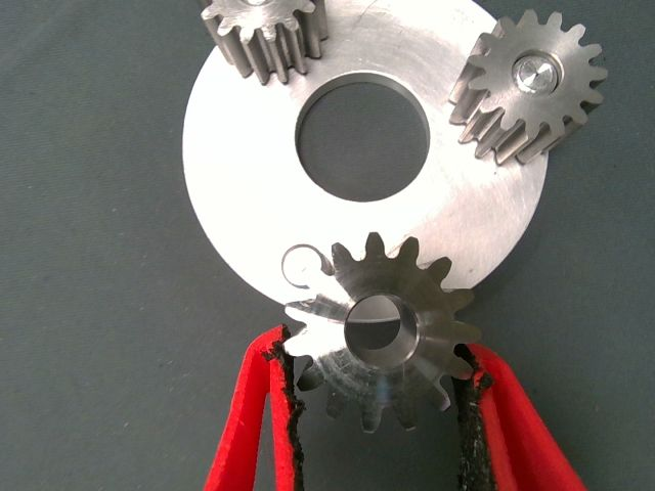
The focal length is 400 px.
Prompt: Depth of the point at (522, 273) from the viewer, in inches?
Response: 5.9in

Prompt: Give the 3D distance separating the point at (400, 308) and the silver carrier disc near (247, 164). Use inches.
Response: 3.6in

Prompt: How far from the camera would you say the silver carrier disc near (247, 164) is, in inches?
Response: 5.9in

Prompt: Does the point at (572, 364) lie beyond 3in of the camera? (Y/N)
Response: Y

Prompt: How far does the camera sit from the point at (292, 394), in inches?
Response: 3.3in

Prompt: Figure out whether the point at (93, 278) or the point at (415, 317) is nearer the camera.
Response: The point at (415, 317)

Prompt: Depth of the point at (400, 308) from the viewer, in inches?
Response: 3.3in

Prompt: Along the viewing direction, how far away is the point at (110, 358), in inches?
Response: 5.9in

